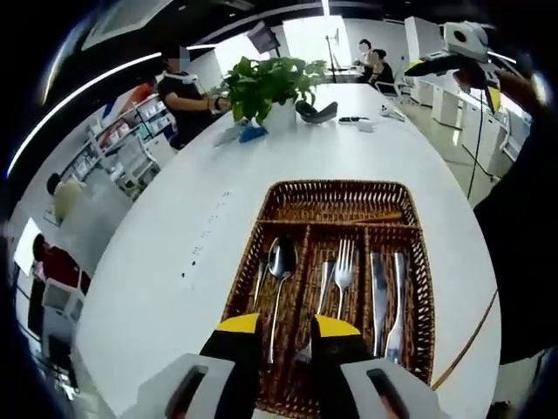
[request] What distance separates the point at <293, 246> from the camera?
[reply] The camera is 27.4 centimeters from the point at <293, 246>.
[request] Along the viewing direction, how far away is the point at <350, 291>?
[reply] Somewhere near 23.1 centimeters.
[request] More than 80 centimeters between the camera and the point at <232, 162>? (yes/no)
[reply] no
